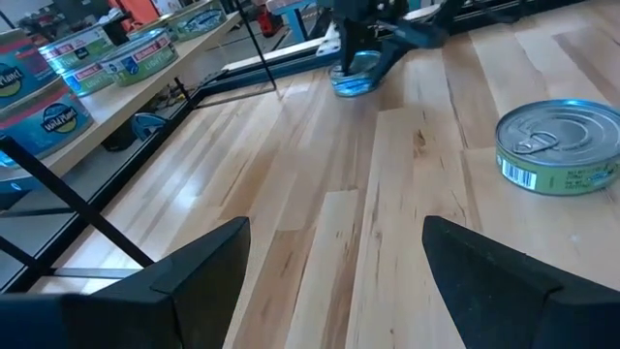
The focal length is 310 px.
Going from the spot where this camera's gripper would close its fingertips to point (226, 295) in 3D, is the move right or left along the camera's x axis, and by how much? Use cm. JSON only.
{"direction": "left", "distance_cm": 3.3}

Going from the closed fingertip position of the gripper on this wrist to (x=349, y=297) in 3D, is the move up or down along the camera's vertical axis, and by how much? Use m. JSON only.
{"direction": "down", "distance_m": 0.070}

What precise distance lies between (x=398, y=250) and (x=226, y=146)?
1.081ft

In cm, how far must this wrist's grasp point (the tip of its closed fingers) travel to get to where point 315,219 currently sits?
19.8

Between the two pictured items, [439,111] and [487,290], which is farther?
[439,111]

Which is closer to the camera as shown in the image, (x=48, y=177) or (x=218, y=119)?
(x=48, y=177)

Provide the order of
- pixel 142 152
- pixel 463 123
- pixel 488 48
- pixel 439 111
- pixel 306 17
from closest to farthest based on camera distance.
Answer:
pixel 463 123 < pixel 439 111 < pixel 488 48 < pixel 142 152 < pixel 306 17

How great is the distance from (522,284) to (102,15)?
484.3 centimetres

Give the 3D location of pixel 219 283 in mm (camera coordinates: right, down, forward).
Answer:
(-23, 27, 79)

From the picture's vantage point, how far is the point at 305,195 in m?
0.337

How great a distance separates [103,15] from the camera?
3704 millimetres

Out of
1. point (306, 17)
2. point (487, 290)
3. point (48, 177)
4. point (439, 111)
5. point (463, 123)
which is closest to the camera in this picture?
point (487, 290)

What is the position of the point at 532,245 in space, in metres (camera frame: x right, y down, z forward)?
(0.153, 0.048, 0.215)

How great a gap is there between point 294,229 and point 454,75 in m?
0.304

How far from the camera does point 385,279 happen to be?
23.4 centimetres

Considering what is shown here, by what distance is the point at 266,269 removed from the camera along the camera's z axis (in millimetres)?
279

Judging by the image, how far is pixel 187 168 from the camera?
47.6cm

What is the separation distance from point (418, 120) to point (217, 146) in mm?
304

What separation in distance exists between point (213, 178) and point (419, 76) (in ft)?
1.068

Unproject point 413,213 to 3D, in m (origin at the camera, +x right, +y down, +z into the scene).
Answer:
(0.087, 0.032, 0.271)

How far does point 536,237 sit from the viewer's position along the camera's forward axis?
21.8cm

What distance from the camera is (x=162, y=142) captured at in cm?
58.6

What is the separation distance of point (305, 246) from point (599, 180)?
22.8 cm

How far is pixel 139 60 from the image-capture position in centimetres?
35.1

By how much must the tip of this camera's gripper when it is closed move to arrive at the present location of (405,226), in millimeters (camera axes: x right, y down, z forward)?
(69, 22, 155)

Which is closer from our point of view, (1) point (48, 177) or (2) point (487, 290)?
(2) point (487, 290)

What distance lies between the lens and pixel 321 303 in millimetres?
237
